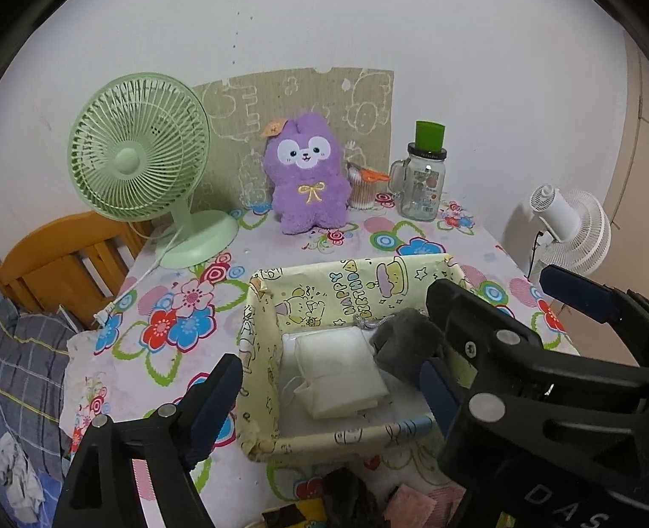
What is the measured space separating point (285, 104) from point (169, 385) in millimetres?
489

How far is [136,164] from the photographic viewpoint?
24.1cm

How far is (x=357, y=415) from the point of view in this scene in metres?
0.208

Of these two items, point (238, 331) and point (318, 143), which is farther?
point (318, 143)

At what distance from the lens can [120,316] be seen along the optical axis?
1.034 ft

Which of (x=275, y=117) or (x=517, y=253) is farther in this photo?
(x=517, y=253)

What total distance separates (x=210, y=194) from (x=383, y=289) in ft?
1.443

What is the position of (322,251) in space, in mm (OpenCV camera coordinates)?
(-3, -19, 408)

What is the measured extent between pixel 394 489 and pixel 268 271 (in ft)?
0.728

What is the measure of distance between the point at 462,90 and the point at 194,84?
55.0 cm

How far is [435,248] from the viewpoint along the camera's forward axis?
0.404 metres

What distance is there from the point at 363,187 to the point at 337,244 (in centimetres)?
13.6

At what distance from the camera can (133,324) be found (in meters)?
0.303

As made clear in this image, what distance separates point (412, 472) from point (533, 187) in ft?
2.757

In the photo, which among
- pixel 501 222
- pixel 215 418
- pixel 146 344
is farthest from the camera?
pixel 501 222

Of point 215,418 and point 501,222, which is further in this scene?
point 501,222

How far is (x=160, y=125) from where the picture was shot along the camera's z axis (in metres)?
0.235

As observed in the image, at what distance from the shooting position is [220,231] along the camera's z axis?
44.2 centimetres

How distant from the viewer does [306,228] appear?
1.455 feet

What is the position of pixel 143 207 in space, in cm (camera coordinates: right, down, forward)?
(-24.8, -8.3, 29.1)

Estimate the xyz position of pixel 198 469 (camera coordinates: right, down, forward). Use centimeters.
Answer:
(-12.1, 18.8, 16.7)

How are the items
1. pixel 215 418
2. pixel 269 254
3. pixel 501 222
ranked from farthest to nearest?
pixel 501 222
pixel 269 254
pixel 215 418

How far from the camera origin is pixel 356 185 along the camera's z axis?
47.6cm
